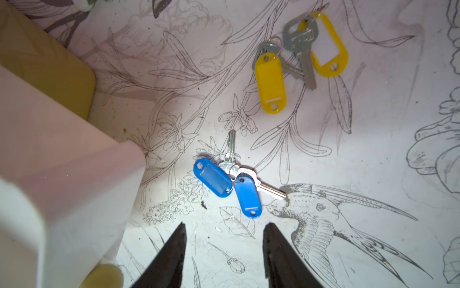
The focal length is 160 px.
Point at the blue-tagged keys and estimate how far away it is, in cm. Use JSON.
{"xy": [225, 183], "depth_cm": 17.3}
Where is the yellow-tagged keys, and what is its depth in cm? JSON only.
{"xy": [270, 79], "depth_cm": 14.1}
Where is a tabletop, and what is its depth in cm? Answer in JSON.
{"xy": [373, 154], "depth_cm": 13.5}
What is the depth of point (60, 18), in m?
0.20
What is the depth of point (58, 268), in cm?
8.4
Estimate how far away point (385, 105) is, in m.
0.13
